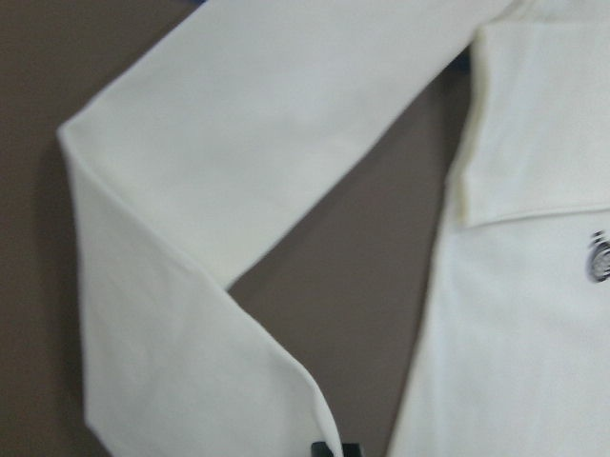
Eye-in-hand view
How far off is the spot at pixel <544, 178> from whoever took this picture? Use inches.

Around 13.2 inches

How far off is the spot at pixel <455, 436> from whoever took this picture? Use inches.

Around 13.0 inches

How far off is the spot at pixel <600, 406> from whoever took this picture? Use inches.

Around 15.2 inches

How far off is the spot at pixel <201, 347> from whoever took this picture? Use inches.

Around 8.4 inches

